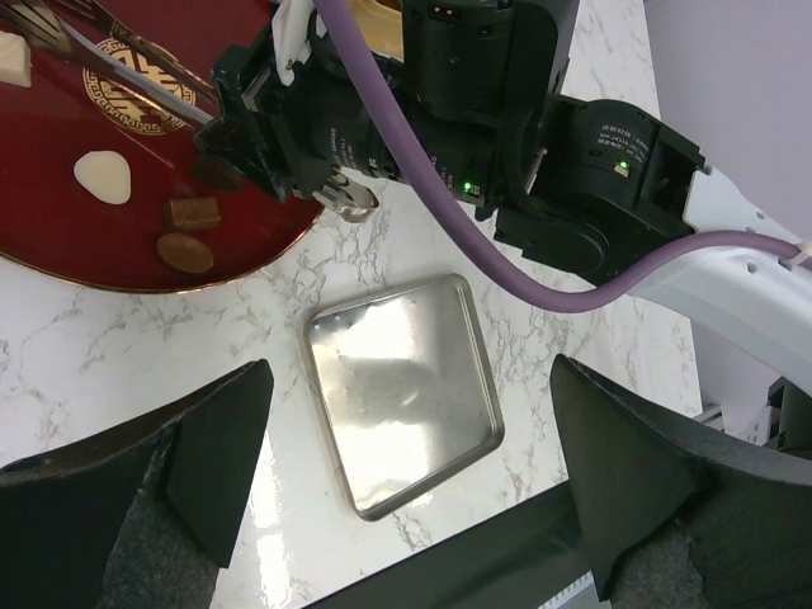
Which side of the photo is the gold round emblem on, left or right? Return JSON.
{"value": "left"}
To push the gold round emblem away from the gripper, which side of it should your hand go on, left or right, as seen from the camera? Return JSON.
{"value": "right"}
